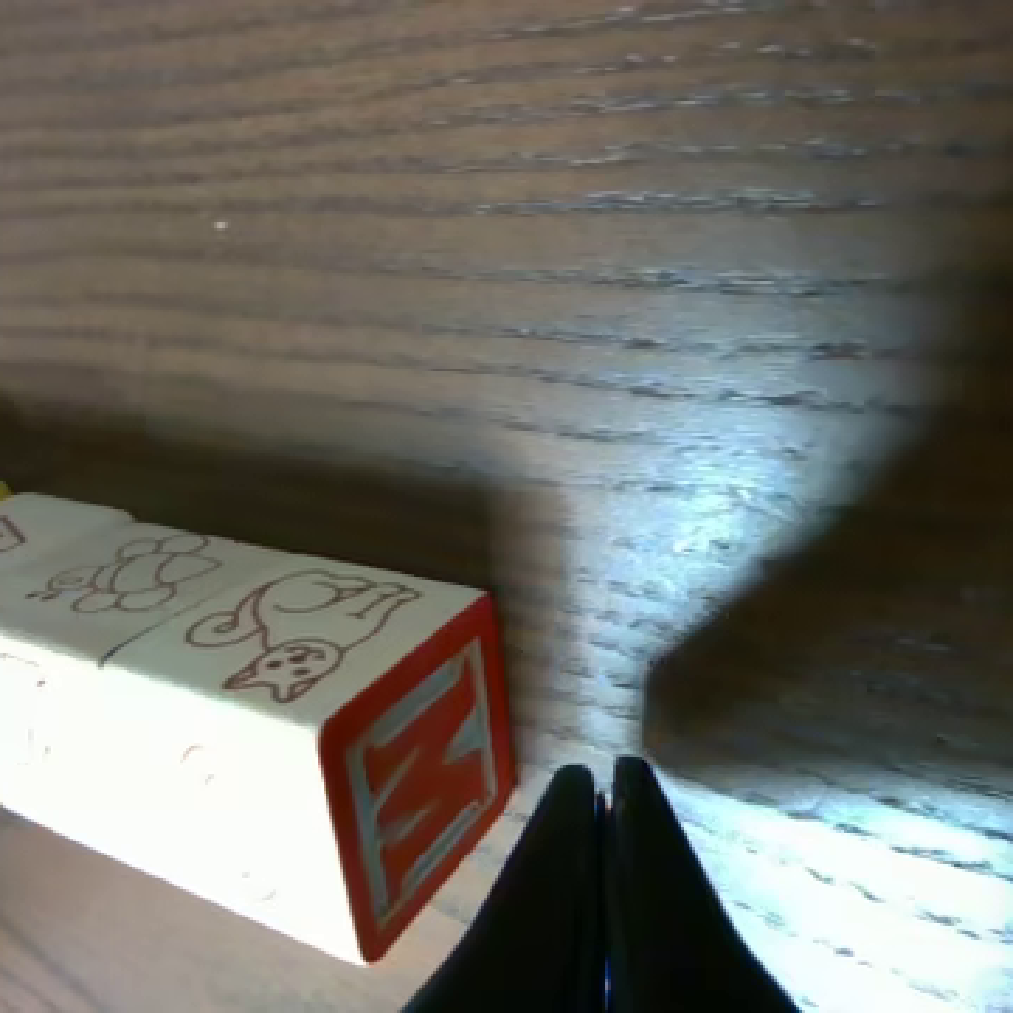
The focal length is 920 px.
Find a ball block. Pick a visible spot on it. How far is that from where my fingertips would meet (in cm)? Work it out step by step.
Where the fingertips would meet: pixel (583, 838), depth ~ 9.5 cm
Ball block: pixel (302, 707), depth ~ 8.6 cm
Forward = object depth - fingertip depth = 8.6 - 9.5 = -0.9 cm
Right of the fingertips ~ -2.7 cm
Down from the fingertips ~ -1.5 cm
Distance = sqrt(forward**2 + right**2 + down**2) = sqrt((-0.9)**2 + (-2.7)**2 + (-1.5)**2) = 3.2 cm
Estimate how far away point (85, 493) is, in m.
0.134
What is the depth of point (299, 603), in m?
0.104
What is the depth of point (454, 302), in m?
0.093
